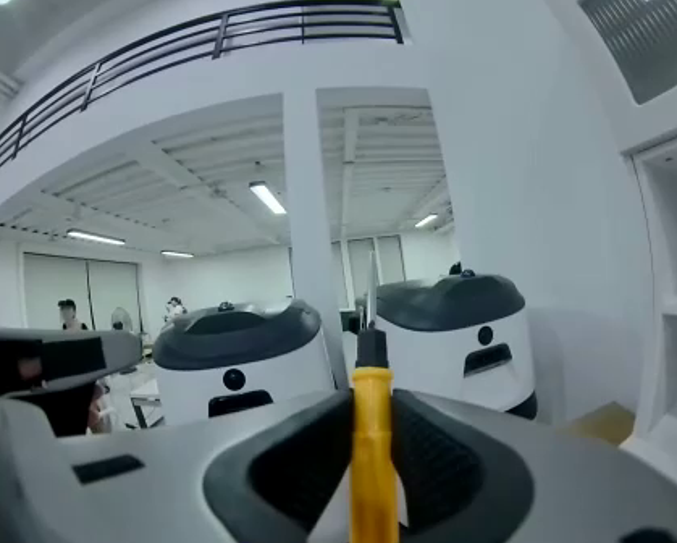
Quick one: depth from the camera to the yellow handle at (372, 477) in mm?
90

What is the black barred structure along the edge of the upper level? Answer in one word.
Railing

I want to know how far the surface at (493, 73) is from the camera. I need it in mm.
770

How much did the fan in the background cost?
I can't tell what the fan cost from this photo.

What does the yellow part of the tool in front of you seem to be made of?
Plastic

